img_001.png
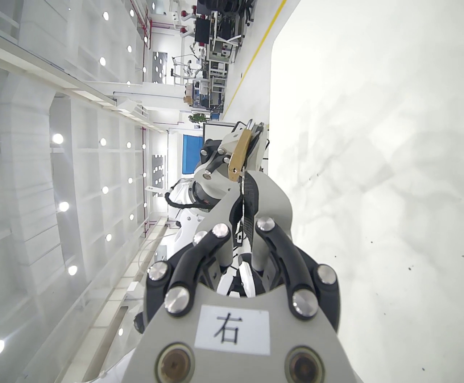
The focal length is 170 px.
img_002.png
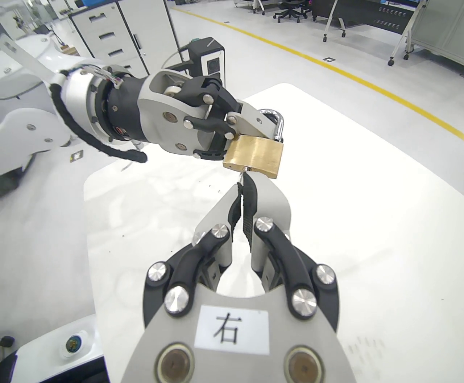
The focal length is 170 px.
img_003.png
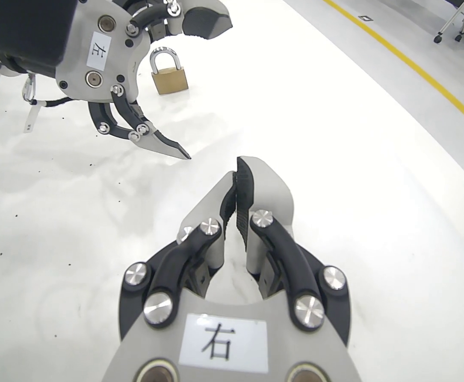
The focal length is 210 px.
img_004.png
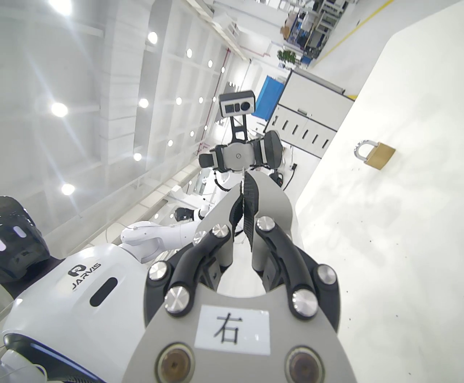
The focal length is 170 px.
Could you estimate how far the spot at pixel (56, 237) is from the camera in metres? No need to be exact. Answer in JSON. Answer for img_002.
{"result_m": 1.2}
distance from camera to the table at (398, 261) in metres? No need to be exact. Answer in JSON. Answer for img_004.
{"result_m": 0.2}
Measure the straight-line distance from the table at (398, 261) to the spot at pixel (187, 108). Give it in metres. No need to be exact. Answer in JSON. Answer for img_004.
{"result_m": 5.9}
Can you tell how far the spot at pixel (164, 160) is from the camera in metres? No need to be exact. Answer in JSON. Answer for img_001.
{"result_m": 6.4}
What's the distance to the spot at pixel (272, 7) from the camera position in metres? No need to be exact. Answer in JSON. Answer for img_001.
{"result_m": 2.3}
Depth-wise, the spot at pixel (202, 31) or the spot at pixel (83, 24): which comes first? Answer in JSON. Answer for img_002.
{"result": "spot at pixel (83, 24)"}
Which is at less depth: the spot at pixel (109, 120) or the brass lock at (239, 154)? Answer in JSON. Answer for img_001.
{"result": "brass lock at (239, 154)"}
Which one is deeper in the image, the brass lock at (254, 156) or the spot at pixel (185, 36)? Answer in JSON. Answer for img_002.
{"result": "spot at pixel (185, 36)"}
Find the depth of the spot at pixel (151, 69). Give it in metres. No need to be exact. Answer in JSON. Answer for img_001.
{"result_m": 6.0}
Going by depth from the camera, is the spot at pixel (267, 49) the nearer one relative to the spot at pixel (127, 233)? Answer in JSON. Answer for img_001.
{"result": true}
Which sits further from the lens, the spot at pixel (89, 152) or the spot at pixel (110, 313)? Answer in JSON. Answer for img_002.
{"result": "spot at pixel (89, 152)"}
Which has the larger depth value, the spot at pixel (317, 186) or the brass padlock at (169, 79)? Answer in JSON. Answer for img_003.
{"result": "brass padlock at (169, 79)"}
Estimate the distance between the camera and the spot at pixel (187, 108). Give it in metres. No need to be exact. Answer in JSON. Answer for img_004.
{"result_m": 5.3}
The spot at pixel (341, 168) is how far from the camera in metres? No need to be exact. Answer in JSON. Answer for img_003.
{"result_m": 0.2}
